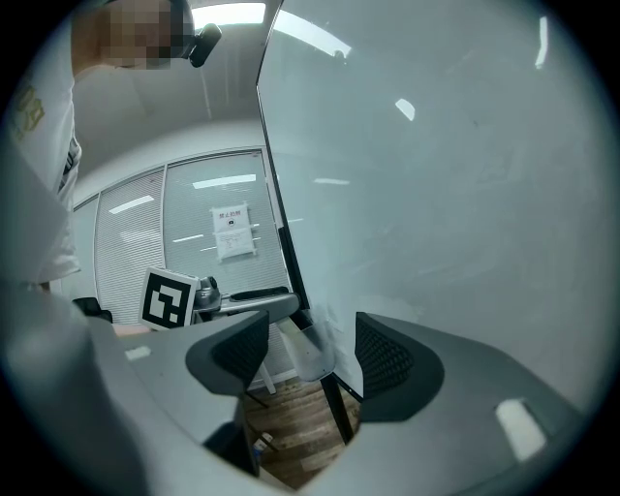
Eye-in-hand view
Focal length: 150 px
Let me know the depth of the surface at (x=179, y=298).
It's 11.3 centimeters away.
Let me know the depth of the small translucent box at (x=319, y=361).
It's 18.2 centimeters away.
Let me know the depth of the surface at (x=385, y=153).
It's 8.3 centimeters away.
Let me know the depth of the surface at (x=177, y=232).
It's 102.8 centimeters away.
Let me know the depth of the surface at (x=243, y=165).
It's 131.6 centimeters away.
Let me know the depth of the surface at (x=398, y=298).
It's 9.8 centimeters away.
